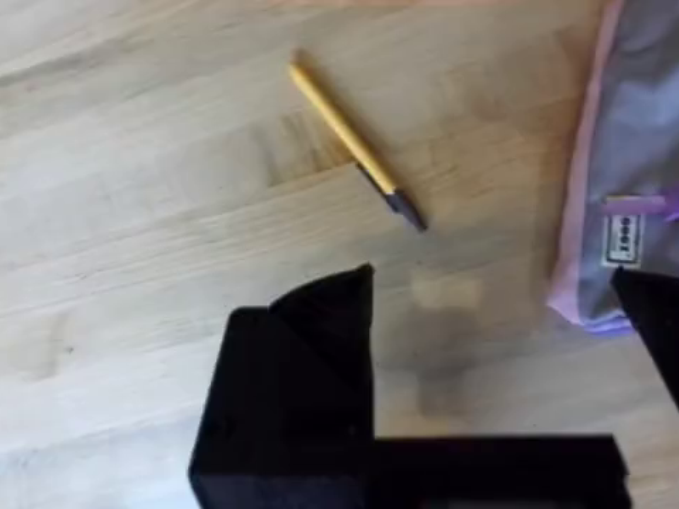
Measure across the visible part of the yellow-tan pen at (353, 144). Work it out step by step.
Physical size ≈ 14.8 cm
Edges: (290, 63), (421, 231)
Size in pixels = sqrt((421 - 290)^2 + (231 - 63)^2) = 213 px
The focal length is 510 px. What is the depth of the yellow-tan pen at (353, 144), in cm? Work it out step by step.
Distance = focal length * physical size / size in pixels = 510 * 14.8 / 213 = 35.4 cm
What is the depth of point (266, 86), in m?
0.37
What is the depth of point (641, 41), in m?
0.29
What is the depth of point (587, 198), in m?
0.31
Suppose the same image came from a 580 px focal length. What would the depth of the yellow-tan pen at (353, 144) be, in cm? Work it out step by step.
Distance = focal length * physical size / size in pixels = 580 * 14.8 / 213 = 40.3 cm
